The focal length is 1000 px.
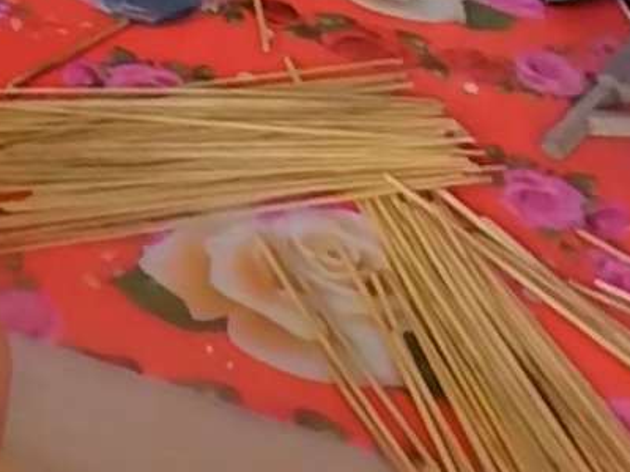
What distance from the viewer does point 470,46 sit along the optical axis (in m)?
1.487

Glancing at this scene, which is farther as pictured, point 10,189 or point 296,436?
point 10,189

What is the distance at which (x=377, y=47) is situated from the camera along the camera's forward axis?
1405 millimetres

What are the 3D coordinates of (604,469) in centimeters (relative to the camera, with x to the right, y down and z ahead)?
(25.5, 20.7, 95.3)

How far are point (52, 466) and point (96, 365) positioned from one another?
5.23 inches

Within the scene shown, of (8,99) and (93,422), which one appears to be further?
(8,99)

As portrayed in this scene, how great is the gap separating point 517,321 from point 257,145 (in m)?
0.349

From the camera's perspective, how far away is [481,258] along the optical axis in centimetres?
114.5

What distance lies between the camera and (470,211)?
118.6 cm

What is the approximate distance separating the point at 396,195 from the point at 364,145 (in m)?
0.078

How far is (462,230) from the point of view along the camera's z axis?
1172mm

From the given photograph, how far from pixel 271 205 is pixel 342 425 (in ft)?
0.953

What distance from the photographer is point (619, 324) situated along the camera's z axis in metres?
1.127

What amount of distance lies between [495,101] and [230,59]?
14.29 inches

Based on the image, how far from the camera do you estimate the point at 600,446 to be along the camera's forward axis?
96.5 centimetres

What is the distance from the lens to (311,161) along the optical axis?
1.174 metres

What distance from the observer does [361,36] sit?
4.605 ft

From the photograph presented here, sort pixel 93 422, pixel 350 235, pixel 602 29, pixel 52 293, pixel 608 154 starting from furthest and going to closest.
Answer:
1. pixel 602 29
2. pixel 608 154
3. pixel 350 235
4. pixel 52 293
5. pixel 93 422

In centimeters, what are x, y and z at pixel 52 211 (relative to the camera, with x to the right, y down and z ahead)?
(-28.5, -2.6, 106.1)

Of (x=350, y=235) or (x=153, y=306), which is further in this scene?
(x=350, y=235)

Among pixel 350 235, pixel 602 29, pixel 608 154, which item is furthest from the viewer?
pixel 602 29

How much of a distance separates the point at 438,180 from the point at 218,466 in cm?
47.3

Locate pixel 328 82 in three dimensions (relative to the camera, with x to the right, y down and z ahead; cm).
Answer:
(1.7, -19.9, 129.3)
